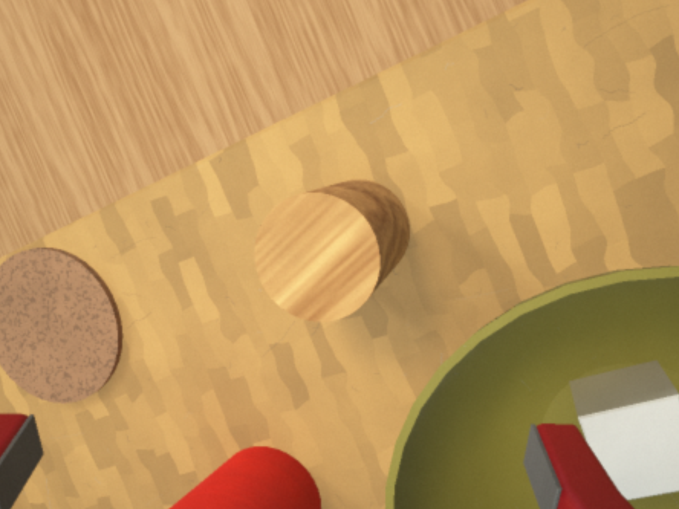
the coaster at <52, 324> distance from lens:
316 mm
the spot at pixel <262, 152> distance to camera:
270 mm
distance camera to the spot at pixel <588, 20>:
224 mm
